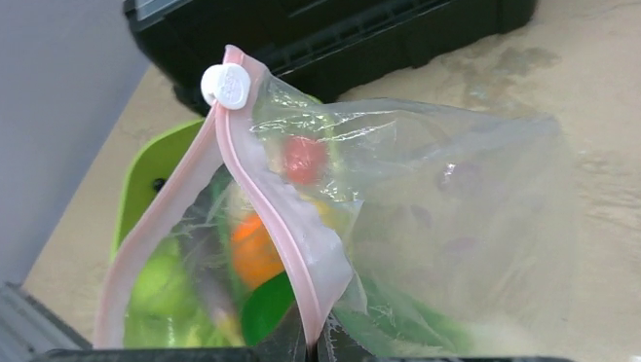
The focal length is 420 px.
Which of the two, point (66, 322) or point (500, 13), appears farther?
point (66, 322)

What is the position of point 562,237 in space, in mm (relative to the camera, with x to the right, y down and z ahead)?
(221, 52, 383)

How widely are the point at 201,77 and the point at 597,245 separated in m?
0.421

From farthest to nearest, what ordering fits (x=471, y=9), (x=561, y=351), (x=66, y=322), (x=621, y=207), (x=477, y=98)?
(x=66, y=322) → (x=477, y=98) → (x=471, y=9) → (x=621, y=207) → (x=561, y=351)

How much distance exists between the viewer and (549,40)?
470mm

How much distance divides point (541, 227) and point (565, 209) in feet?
0.099

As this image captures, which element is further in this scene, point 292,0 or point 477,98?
point 477,98

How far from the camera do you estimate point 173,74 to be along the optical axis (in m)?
0.450

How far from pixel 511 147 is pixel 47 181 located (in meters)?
0.668

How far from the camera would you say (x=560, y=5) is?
1.579 ft

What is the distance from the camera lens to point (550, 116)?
43.6cm

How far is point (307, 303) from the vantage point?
4.32 inches

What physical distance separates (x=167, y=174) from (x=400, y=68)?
1.065ft

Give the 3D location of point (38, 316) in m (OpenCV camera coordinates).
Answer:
(-0.408, 0.196, 0.593)

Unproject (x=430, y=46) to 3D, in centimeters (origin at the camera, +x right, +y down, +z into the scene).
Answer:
(12.4, -15.2, 48.6)

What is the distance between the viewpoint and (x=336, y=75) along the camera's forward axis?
1.617 ft

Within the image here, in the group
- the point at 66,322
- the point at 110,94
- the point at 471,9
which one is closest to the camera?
the point at 471,9

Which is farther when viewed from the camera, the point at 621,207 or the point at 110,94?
the point at 110,94

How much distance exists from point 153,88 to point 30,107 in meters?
0.176

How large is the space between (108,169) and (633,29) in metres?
0.704

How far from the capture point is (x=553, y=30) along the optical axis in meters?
0.473

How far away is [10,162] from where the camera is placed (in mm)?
609

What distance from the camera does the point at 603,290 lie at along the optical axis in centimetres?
35.8
